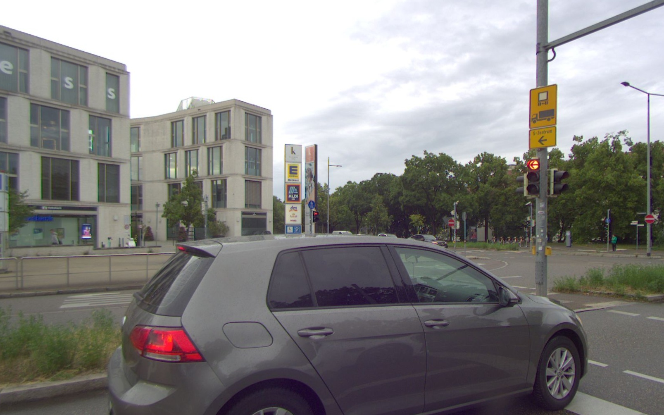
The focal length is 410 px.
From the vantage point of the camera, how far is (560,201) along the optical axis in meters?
52.6

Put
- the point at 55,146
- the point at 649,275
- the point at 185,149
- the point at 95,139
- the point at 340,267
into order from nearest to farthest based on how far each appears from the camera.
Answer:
the point at 340,267 < the point at 649,275 < the point at 55,146 < the point at 95,139 < the point at 185,149

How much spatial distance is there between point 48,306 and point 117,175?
32620mm

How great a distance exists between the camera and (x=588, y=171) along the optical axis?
47967 mm

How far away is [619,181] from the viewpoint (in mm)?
46496

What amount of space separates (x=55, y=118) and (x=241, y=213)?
20.7 meters

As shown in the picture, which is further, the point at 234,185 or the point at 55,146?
the point at 234,185

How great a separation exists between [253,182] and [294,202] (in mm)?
13666

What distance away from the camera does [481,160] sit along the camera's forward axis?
229 feet

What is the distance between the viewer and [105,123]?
38008 millimetres

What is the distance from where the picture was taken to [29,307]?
8.95 m

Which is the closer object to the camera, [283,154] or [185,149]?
[283,154]

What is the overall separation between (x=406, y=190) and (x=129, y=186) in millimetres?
39881

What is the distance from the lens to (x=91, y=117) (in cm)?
3714

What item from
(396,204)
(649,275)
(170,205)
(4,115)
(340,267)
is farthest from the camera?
(396,204)

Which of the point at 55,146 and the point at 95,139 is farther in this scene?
the point at 95,139

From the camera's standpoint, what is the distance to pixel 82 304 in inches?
371

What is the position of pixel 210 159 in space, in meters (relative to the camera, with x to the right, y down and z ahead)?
(-15.09, -5.66, 51.33)

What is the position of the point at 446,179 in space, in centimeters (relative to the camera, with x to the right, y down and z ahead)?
(1763, -414, 6240)

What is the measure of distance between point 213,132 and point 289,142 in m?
15.5

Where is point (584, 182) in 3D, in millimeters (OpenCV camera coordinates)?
(30442, -2908, 48369)

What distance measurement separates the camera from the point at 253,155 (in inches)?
2039

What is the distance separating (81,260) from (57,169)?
22854 mm
